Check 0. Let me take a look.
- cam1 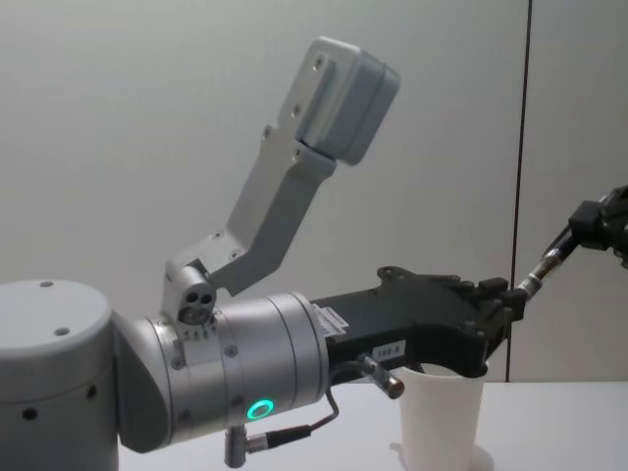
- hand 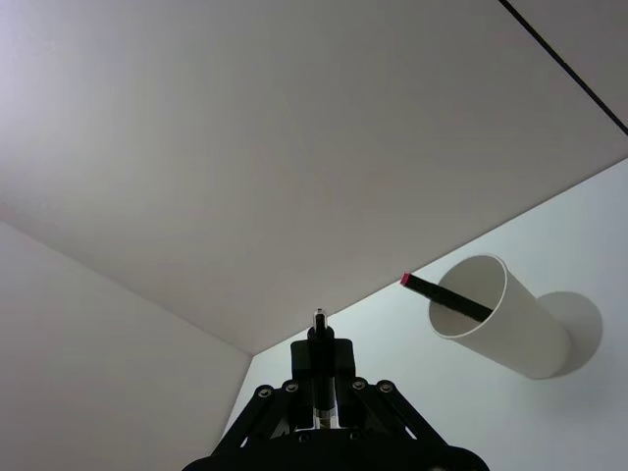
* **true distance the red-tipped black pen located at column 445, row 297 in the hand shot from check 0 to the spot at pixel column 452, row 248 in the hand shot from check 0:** 245 mm
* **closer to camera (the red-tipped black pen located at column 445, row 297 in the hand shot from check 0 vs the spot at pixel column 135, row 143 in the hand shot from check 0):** the red-tipped black pen located at column 445, row 297 in the hand shot from check 0
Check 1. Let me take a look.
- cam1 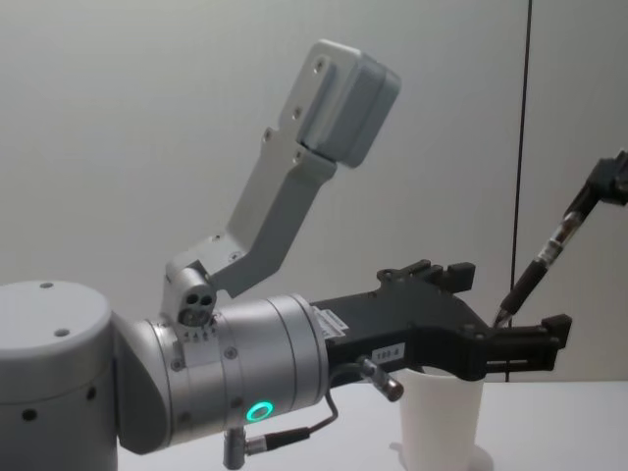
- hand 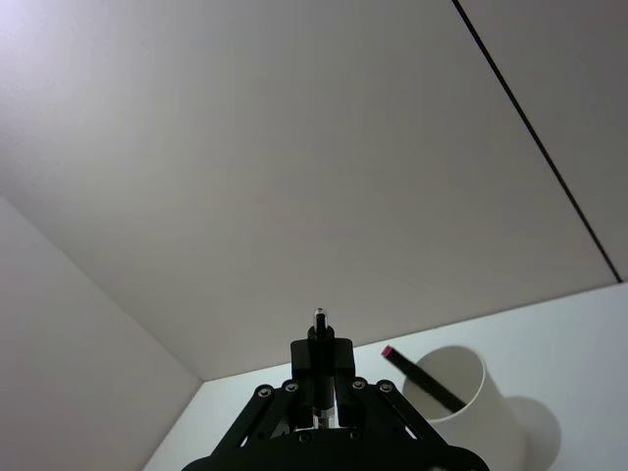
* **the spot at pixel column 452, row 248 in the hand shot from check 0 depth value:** 596 mm
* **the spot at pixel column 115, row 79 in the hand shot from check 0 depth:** 516 mm
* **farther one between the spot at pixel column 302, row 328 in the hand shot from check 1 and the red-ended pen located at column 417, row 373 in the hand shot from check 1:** the spot at pixel column 302, row 328 in the hand shot from check 1
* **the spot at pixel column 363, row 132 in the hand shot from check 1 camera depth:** 466 mm
